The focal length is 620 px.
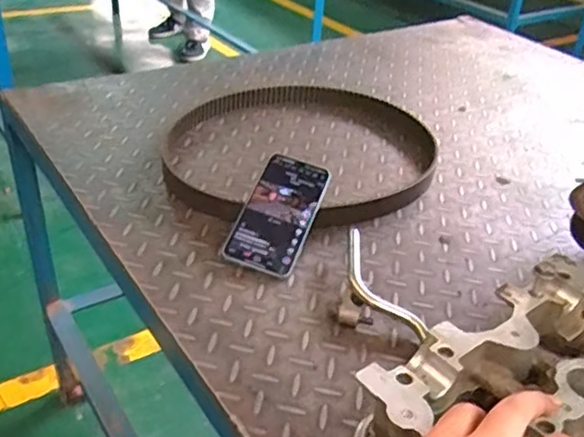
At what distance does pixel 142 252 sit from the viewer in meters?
0.64

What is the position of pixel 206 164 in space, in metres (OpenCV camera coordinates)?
(-0.109, -0.069, 0.789)

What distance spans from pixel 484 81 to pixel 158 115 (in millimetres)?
547

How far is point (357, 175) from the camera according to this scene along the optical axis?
0.81 m

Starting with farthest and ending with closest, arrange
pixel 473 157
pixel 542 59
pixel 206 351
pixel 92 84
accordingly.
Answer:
pixel 542 59 > pixel 92 84 > pixel 473 157 > pixel 206 351

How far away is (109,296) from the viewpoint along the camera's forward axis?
1201 millimetres

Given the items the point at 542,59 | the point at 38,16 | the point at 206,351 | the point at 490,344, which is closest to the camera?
the point at 490,344

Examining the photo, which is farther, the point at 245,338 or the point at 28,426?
the point at 28,426

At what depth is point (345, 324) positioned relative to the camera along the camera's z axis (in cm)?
58.4

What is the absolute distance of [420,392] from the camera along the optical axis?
366 millimetres

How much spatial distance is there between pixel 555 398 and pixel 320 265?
327 mm

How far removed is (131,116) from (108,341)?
69.1 cm

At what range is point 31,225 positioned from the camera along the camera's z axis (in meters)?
1.06

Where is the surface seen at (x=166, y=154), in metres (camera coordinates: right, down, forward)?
(-0.163, -0.083, 0.797)

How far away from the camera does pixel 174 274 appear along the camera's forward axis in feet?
2.05

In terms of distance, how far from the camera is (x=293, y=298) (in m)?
0.61

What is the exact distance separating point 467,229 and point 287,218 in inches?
8.72

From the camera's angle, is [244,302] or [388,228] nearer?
[244,302]

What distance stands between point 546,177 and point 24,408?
1.06 meters

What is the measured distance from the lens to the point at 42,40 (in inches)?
97.08

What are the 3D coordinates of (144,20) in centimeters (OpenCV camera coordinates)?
(-60.5, -81.3, 253.2)

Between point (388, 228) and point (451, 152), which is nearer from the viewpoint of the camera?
point (388, 228)

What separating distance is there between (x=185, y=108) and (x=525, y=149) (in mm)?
494
